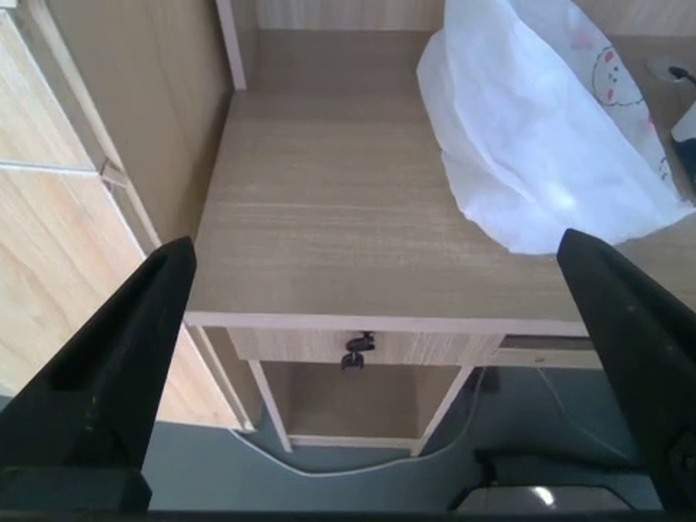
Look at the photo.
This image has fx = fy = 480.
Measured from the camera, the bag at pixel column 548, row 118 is 43.7 centimetres away.
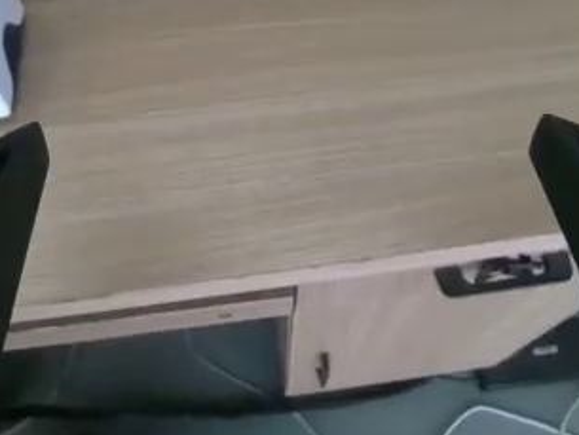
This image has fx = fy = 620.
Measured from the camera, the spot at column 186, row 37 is 49.0 centimetres away.
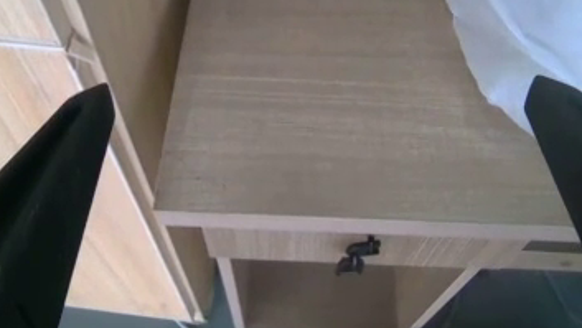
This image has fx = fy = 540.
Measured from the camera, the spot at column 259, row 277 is 101.5 centimetres away.
